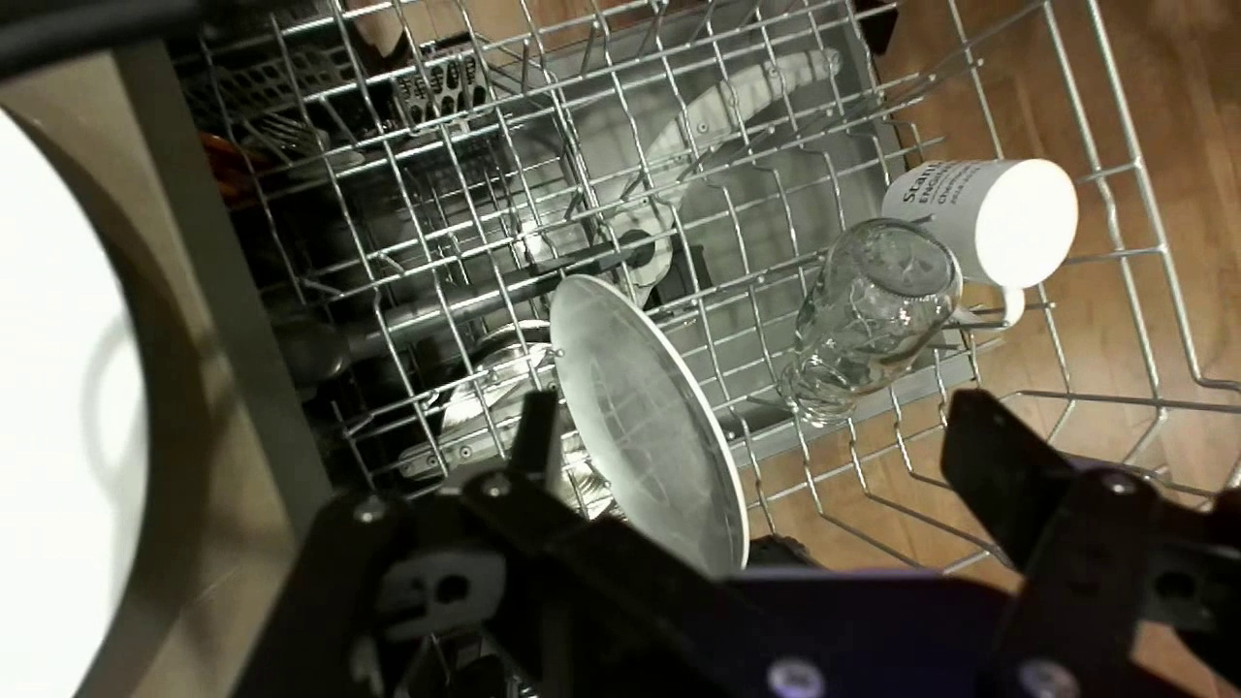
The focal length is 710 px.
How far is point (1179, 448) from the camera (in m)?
1.293
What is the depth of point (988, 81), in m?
1.204
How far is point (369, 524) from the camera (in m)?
0.103
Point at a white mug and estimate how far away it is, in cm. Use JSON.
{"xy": [1022, 222], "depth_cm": 45.0}
